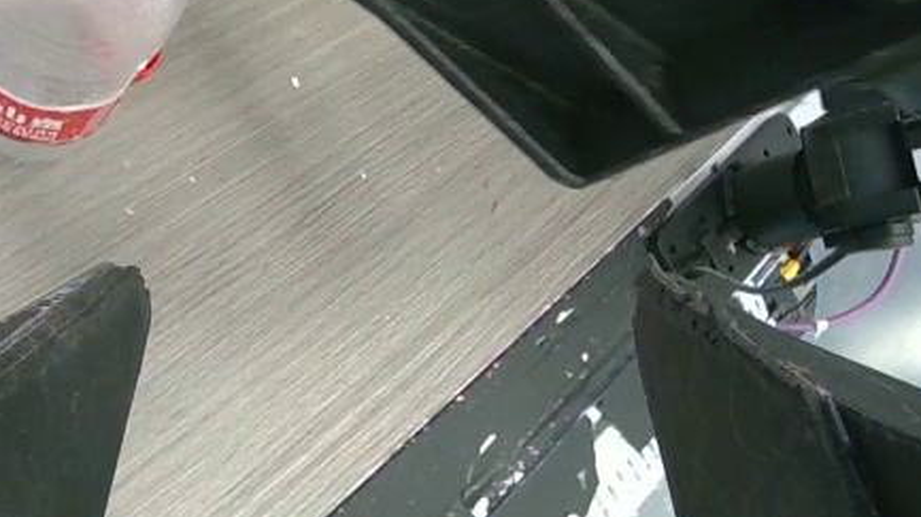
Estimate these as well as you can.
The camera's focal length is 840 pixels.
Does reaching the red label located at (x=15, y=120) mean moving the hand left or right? left
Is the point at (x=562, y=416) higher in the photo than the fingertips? no
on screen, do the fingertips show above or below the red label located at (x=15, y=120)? below
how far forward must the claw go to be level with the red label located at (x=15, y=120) 13.3 cm
